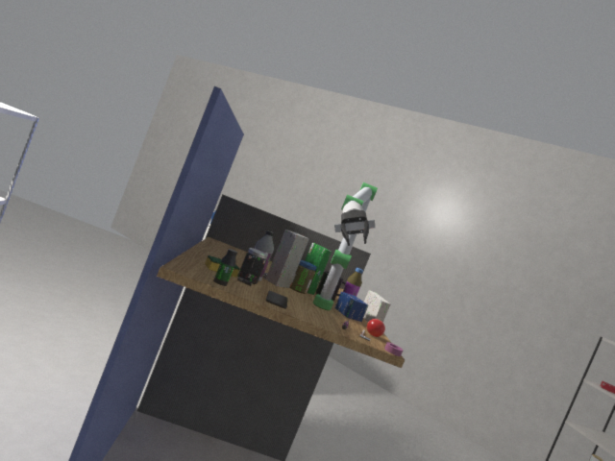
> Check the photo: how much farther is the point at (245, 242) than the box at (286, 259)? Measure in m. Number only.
0.55
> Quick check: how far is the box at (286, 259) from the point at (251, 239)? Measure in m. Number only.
0.58
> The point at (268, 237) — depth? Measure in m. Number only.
1.63
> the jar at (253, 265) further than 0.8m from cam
Yes
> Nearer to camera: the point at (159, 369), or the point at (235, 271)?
point at (235, 271)
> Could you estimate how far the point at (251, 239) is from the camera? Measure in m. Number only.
2.21
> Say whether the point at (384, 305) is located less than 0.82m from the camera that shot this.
No
